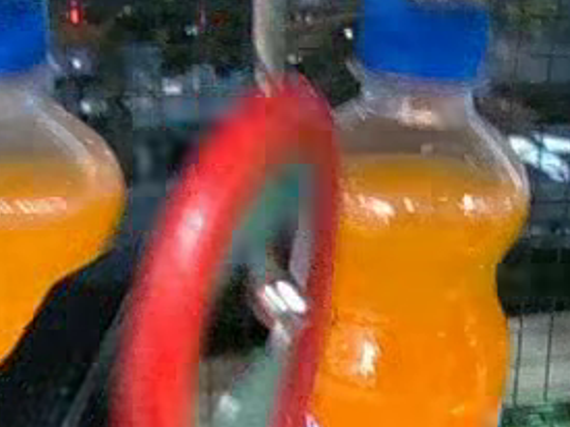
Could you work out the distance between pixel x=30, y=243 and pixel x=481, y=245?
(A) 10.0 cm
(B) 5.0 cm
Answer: A
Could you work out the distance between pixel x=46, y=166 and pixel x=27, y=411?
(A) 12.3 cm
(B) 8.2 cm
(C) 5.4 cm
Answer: A
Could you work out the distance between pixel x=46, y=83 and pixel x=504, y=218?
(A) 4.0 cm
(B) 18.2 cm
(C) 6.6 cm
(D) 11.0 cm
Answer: D
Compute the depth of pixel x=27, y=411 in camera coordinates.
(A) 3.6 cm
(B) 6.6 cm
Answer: B
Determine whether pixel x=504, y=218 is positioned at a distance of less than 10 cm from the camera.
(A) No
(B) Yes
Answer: A
